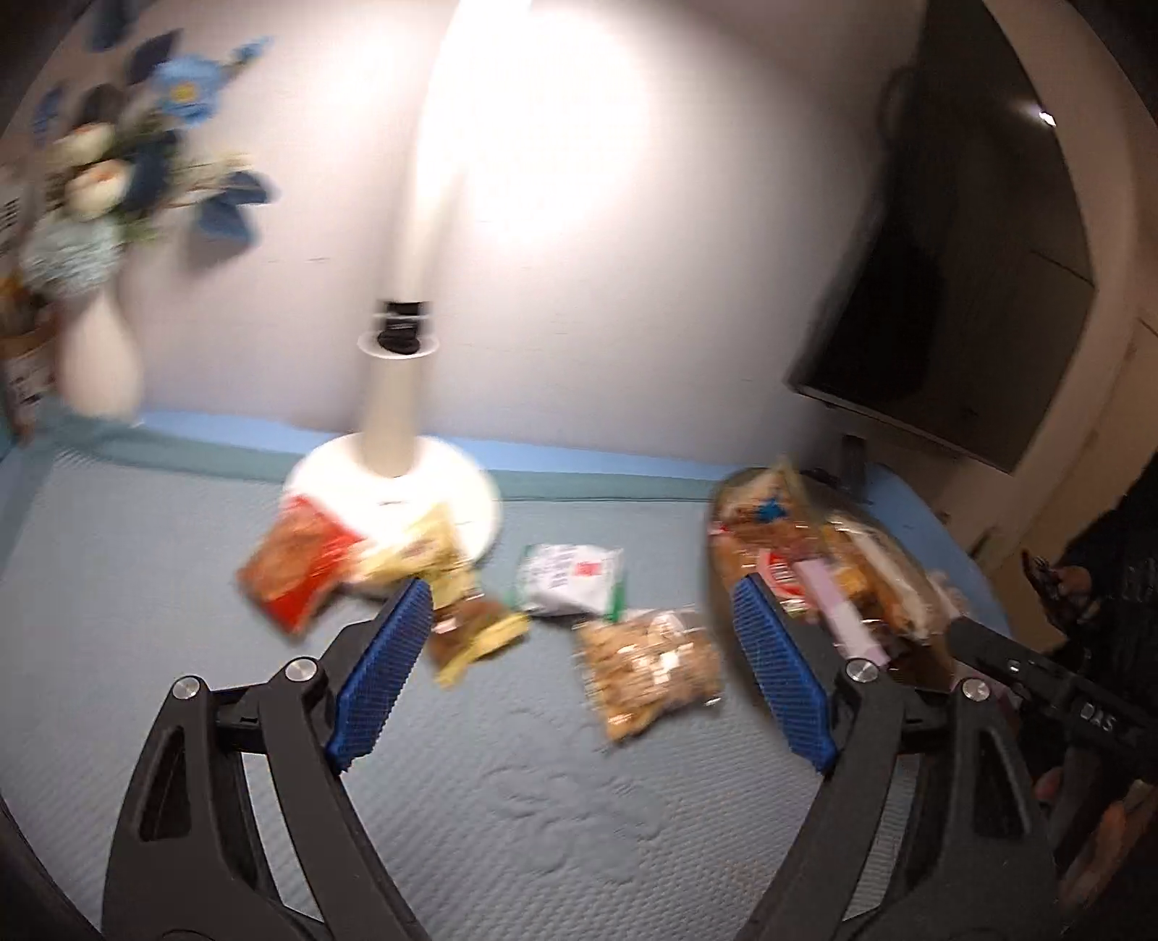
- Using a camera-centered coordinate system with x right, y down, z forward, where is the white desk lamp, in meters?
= [-0.125, -0.041, 0.286]
